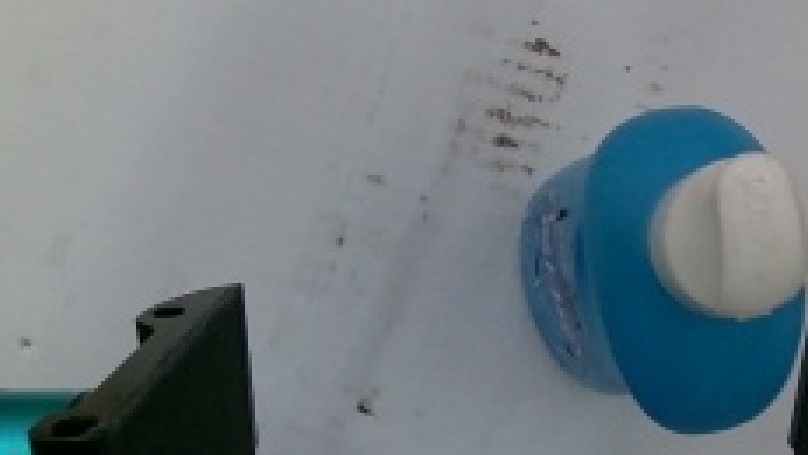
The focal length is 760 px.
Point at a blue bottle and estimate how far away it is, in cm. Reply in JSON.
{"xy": [669, 278], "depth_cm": 16.0}
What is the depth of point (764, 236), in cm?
14.7
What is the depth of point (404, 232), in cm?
34.4
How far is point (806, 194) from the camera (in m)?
0.347
